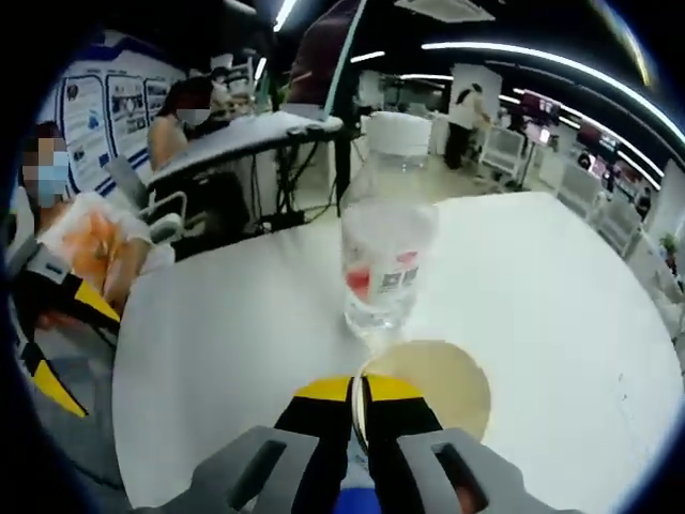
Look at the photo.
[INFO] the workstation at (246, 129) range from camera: 30.2 cm
